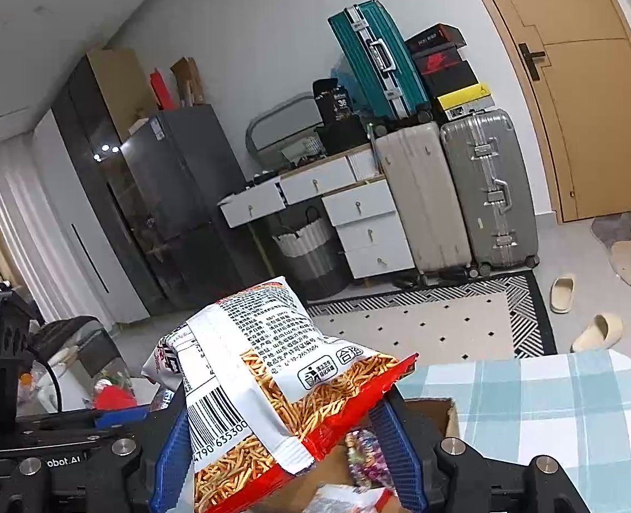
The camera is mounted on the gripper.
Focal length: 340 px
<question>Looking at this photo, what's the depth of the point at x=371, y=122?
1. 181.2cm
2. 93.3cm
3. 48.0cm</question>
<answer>1</answer>
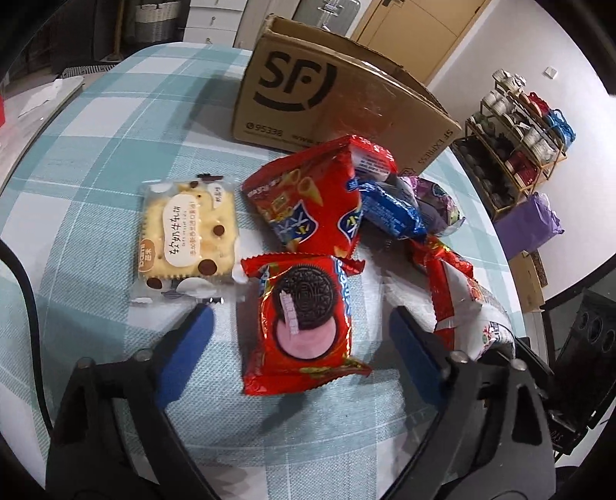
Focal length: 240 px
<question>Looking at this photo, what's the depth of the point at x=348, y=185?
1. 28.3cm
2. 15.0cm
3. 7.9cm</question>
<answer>2</answer>
